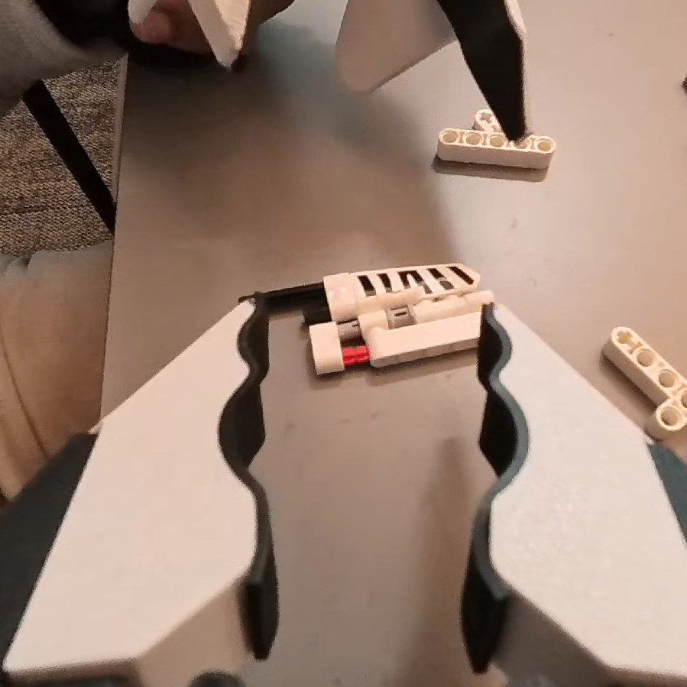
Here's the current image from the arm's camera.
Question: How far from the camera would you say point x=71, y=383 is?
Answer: 25.6 cm

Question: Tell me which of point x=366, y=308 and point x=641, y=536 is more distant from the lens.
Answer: Point x=366, y=308

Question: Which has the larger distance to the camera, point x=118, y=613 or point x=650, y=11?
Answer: Point x=650, y=11

